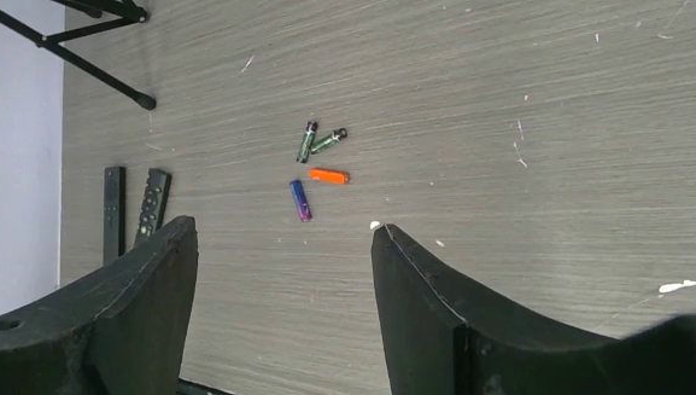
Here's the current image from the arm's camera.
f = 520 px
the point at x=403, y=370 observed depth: 0.108 meters
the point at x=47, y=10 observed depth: 0.848 meters
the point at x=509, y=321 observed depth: 0.076 meters
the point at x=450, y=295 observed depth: 0.090 meters
